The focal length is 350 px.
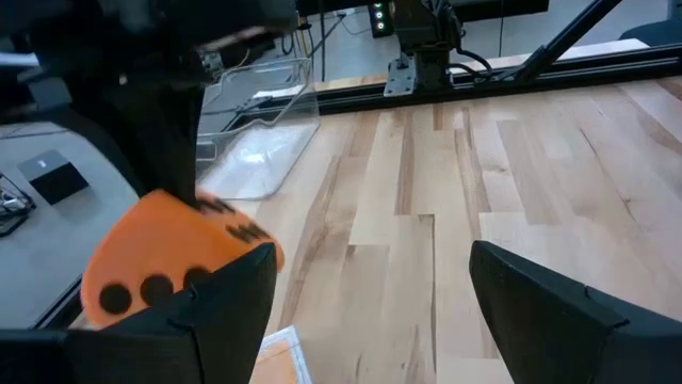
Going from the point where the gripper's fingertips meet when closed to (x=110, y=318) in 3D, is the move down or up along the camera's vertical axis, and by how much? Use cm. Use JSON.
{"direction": "down", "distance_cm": 4.2}

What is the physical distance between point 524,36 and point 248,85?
69.5 centimetres

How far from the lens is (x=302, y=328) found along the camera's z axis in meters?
0.291

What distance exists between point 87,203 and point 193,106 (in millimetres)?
2798

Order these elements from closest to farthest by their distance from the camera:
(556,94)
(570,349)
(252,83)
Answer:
1. (570,349)
2. (556,94)
3. (252,83)

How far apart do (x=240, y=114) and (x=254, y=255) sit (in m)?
0.631

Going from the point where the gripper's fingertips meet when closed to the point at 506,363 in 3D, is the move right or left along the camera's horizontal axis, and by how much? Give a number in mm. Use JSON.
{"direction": "right", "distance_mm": 31}

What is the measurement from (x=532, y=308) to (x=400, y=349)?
0.204 m

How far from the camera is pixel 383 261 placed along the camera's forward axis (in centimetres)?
33.1

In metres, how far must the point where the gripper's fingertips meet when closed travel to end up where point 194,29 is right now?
0.120

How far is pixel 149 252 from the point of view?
171 mm

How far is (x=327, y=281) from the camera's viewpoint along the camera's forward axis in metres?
0.326

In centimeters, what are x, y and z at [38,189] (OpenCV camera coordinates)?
(-217.3, -4.2, 243.2)

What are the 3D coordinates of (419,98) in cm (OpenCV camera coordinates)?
(12.6, -16.2, 57.9)

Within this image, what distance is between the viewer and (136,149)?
18.5 centimetres

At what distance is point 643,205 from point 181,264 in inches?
15.29

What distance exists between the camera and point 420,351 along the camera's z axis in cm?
25.5

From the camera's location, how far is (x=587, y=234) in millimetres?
306

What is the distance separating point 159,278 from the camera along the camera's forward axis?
170 mm

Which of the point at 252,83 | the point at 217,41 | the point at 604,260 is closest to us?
the point at 217,41

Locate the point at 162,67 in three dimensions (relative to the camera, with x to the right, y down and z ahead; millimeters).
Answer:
(-87, -61, 164)

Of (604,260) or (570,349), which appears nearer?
(570,349)

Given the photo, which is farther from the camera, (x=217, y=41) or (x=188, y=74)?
(x=188, y=74)

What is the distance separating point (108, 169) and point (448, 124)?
3097 millimetres

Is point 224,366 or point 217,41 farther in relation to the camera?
point 217,41

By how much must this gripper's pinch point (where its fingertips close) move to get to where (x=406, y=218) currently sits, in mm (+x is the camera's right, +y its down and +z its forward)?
(57, 5, 262)

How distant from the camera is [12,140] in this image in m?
3.518
